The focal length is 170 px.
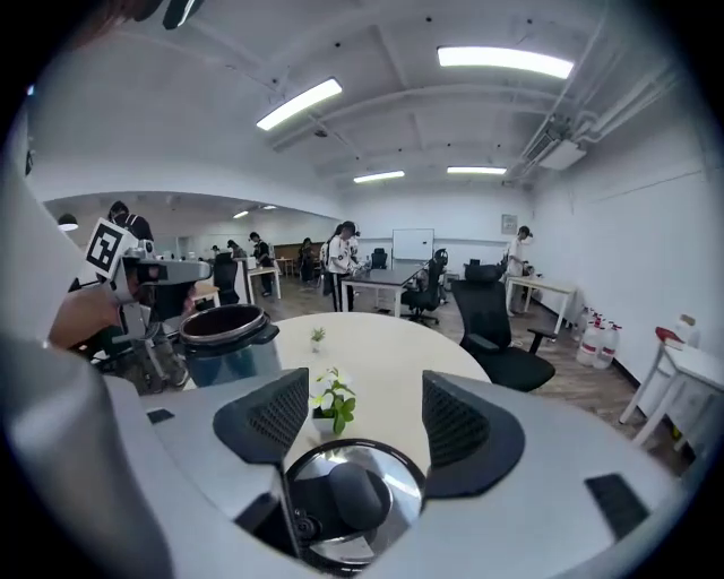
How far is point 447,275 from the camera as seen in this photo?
4.407 m

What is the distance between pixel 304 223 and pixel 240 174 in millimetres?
3609

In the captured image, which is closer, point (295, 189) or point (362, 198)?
point (295, 189)

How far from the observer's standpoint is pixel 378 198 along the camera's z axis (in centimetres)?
489.4

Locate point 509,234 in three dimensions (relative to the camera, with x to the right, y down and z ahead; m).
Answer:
(3.930, -1.436, 3.681)

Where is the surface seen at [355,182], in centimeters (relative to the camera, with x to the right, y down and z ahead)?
(-27.2, -336.3, 494.9)

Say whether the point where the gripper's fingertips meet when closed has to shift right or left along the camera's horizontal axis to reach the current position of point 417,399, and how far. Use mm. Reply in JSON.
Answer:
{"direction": "right", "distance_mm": 152}

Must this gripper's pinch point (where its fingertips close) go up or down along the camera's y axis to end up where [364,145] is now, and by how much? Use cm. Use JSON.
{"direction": "up", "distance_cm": 321.8}

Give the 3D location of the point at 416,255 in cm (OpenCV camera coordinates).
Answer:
(153.3, -95.3, 480.8)

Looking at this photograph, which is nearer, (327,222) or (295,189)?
(295,189)

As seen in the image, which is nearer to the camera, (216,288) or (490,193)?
(216,288)

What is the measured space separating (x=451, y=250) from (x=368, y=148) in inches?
133.34

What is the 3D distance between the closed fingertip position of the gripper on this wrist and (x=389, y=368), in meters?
0.491

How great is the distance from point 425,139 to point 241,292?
477.7 centimetres

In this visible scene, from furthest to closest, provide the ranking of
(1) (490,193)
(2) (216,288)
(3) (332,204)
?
(3) (332,204) → (1) (490,193) → (2) (216,288)

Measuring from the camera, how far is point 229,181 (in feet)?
7.513

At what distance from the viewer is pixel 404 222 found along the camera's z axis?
15.607ft

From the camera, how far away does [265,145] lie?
105.96 inches

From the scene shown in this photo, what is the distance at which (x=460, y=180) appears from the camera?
381.4cm

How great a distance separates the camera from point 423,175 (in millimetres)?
3983

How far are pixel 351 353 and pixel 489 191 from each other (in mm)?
5337

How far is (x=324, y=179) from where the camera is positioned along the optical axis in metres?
4.419

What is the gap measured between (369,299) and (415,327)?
119.26 inches

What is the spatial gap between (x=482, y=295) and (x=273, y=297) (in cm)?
418.8

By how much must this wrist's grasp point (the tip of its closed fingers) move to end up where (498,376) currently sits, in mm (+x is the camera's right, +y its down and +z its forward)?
(819, 483, 700)

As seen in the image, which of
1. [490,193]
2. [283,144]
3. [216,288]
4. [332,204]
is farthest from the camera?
[332,204]

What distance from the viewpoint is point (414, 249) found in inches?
188.93
